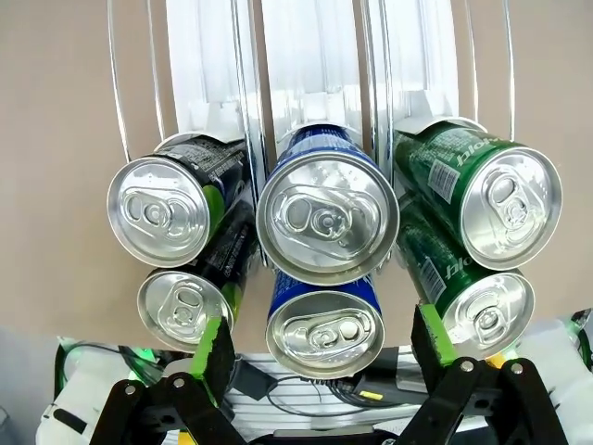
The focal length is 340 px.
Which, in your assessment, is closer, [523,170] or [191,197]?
[523,170]

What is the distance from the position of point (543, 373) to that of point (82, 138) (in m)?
0.679

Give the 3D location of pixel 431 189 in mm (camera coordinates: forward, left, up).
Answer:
(149, -64, 17)

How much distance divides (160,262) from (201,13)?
18.3 centimetres

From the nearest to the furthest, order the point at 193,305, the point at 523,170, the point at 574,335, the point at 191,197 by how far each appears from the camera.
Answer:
the point at 523,170 < the point at 191,197 < the point at 193,305 < the point at 574,335

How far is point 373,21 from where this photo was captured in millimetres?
204

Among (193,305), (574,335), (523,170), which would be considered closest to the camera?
(523,170)

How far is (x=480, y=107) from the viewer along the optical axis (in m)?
0.226

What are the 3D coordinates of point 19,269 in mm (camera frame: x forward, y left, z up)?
(316, 346, -54)

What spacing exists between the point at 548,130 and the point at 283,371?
0.511m

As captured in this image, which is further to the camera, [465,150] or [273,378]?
[273,378]

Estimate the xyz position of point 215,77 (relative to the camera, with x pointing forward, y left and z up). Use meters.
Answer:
(0.224, 0.059, 0.109)

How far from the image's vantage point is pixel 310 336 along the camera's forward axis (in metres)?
0.139

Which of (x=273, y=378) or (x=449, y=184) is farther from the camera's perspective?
(x=273, y=378)

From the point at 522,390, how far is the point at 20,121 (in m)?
0.416

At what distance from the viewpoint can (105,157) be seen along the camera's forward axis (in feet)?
0.846

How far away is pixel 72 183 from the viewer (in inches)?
10.59

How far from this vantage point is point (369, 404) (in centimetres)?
53.5

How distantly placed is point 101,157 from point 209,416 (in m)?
0.257

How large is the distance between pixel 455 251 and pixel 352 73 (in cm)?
14.4

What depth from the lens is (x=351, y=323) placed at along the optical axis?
0.135 metres

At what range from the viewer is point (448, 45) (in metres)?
0.205

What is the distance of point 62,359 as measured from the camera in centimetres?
53.9
